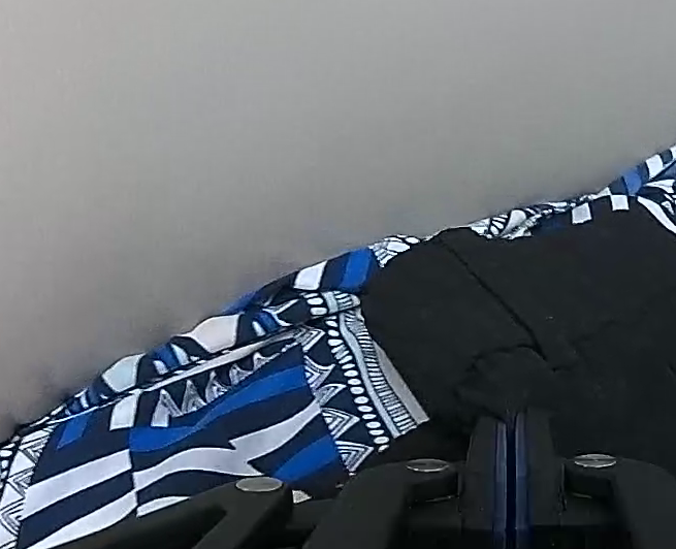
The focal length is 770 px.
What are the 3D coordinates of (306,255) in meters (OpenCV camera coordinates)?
(-0.011, -0.006, 0.259)

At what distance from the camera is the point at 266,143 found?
0.25 meters

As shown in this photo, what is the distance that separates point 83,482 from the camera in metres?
0.21

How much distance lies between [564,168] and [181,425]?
0.627 feet

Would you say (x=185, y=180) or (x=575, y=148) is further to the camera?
(x=575, y=148)

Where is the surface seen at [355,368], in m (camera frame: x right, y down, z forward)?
(0.005, 0.030, 0.245)

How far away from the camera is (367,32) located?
26.6cm

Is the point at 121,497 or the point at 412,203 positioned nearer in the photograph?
the point at 121,497

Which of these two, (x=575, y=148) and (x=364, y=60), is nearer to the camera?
(x=364, y=60)

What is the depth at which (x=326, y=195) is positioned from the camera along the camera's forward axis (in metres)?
0.26

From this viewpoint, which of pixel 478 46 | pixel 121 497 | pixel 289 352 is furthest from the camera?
pixel 478 46

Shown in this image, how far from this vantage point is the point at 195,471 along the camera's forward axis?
21.3 cm

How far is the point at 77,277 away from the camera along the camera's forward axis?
0.22 metres

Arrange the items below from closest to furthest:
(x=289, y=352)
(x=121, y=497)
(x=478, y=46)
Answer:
1. (x=121, y=497)
2. (x=289, y=352)
3. (x=478, y=46)

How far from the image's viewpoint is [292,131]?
0.25 metres

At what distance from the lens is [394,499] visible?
0.310 feet

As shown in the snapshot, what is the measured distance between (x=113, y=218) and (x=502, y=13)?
0.567 ft

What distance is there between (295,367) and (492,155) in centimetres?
11.7

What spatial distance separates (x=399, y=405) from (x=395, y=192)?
3.11 inches

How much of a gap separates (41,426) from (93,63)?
11.1cm

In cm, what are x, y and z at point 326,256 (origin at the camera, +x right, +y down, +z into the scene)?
(-0.4, -0.6, 26.2)

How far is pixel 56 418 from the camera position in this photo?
0.741ft

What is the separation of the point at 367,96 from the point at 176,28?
0.07 metres
